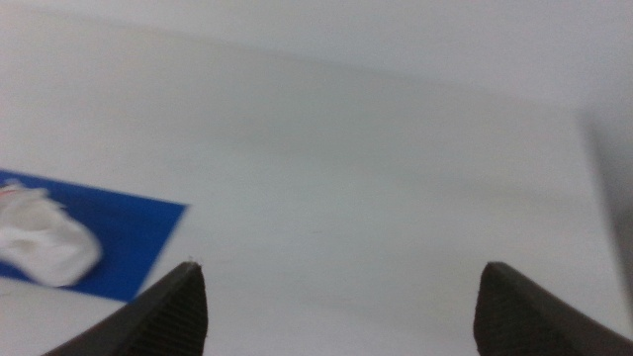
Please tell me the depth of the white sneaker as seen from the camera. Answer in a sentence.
I'd say 324 millimeters.
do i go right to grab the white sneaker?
no
